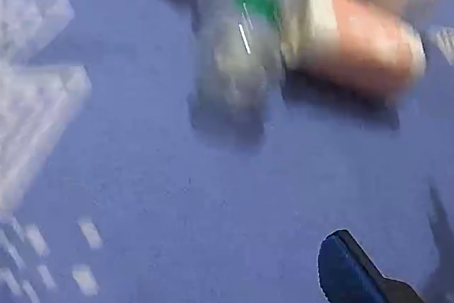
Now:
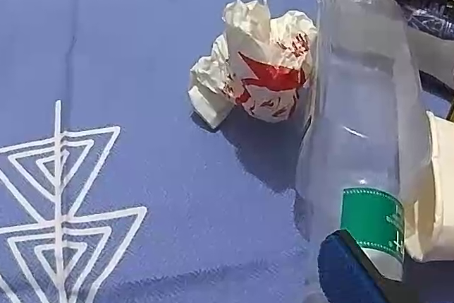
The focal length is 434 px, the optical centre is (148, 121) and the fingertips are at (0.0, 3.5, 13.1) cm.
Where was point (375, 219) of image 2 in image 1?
[262, 5]
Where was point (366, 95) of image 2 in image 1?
out of view
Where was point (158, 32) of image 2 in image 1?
out of view
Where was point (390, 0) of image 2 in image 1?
out of view
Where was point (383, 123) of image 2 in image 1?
out of view
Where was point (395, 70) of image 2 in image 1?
out of view
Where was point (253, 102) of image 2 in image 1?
out of view
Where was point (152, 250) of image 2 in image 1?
[73, 24]
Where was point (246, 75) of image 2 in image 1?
out of view
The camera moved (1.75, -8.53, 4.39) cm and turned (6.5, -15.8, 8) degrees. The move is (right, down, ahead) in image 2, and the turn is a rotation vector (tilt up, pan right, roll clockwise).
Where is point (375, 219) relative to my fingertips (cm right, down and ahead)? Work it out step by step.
In image 1: (262, 5)
Lens distortion: too large to triangulate
Estimated depth ~ 14.3 cm
Right of the camera ~ 8.4 cm
Down from the camera ~ 3.6 cm
From the fingertips = (right, down, depth) - fingertips = (8.4, 3.6, 14.3) - (0.0, 3.5, 13.1) = (8.4, 0.1, 1.2) cm
If I closed now, would that point be between the fingertips? no
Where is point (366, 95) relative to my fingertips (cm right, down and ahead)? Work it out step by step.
In image 1: out of view, so can't triangulate
Estimated depth ~ 18.3 cm
Right of the camera ~ 10.1 cm
Down from the camera ~ -1.2 cm
From the fingertips = (right, down, depth) - fingertips = (10.1, -1.2, 18.3) - (0.0, 3.5, 13.1) = (10.1, -4.7, 5.2) cm
If I closed now, would that point be between the fingertips? no
